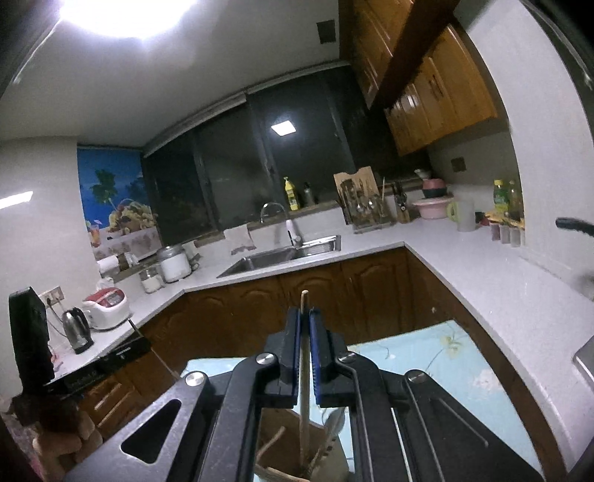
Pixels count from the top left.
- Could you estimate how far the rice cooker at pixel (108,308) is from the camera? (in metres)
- 0.88 meters or so.
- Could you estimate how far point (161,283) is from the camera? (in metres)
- 1.59 meters or so.
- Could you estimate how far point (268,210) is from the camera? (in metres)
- 1.75 meters or so.
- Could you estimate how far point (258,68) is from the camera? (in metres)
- 1.36 meters or so.
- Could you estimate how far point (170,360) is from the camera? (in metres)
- 1.12 meters or so.
